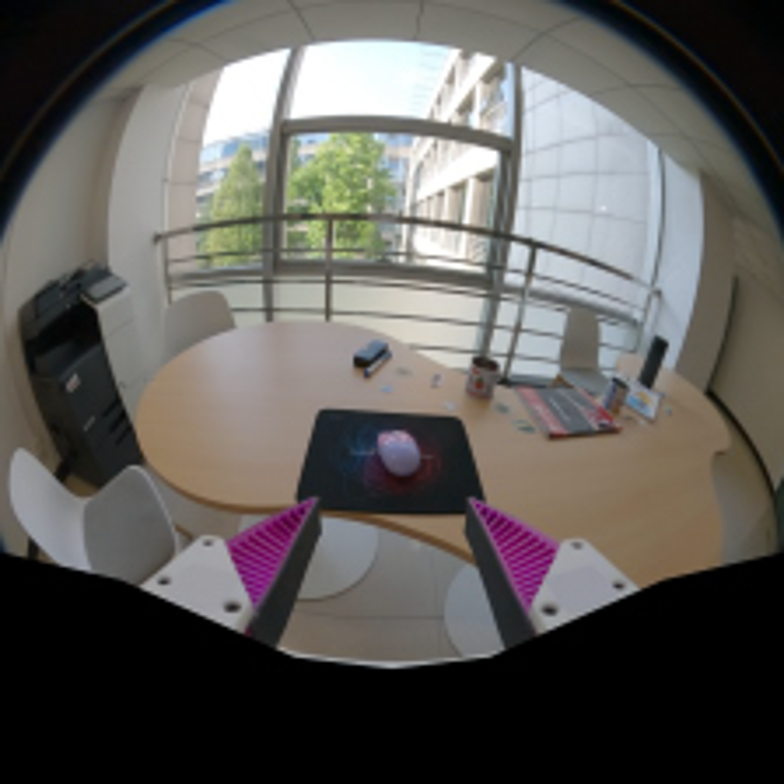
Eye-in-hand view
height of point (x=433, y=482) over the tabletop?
Its height is 0 mm.
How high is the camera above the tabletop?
The camera is at 385 mm.
